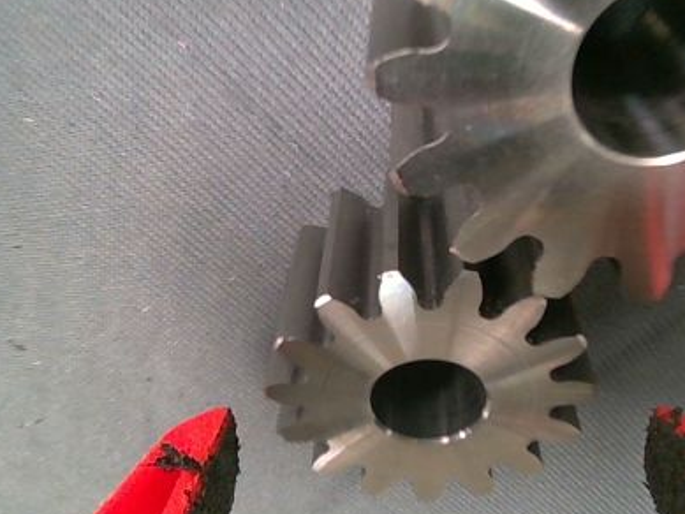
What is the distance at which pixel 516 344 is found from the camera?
0.076 m

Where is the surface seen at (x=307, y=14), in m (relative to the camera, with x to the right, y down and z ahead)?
(-0.004, -0.031, 0.085)

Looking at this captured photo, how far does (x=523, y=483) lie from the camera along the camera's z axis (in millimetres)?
132

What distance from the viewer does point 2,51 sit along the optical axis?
90 mm

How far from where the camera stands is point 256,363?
0.118 meters

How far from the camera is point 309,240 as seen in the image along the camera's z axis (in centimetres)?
9.6

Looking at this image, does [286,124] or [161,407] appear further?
[161,407]

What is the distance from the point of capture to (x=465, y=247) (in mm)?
64

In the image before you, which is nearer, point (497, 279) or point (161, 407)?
point (497, 279)

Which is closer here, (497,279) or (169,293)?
(497,279)

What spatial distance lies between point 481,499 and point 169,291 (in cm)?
7.4

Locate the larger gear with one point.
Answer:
(638,66)

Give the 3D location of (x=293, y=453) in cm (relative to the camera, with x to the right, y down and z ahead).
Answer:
(-0.9, 3.8, 13.1)

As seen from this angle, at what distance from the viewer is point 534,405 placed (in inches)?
3.16

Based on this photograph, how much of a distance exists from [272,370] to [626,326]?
5.9cm

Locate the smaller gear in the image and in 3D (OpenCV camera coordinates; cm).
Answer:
(427,389), at (1.2, 1.8, 9.2)

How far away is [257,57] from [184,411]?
0.069 m

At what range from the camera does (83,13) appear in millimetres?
87
